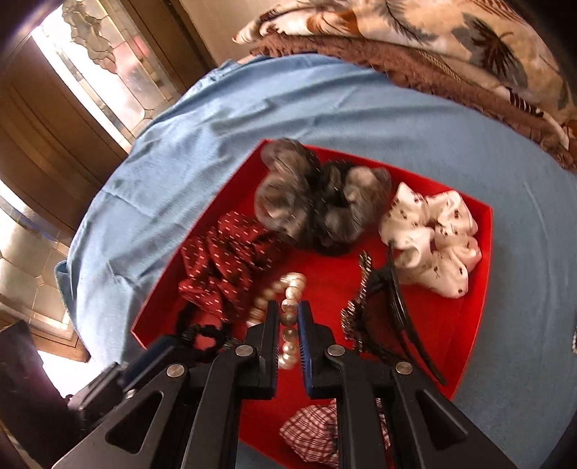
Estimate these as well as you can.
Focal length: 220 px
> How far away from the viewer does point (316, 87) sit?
30.2cm.
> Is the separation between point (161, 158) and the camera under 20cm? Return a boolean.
False
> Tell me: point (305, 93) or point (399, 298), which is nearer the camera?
Point (399, 298).
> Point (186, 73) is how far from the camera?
69.2cm.
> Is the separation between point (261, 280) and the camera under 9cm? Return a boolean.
False
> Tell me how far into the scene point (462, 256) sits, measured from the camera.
12.1cm.
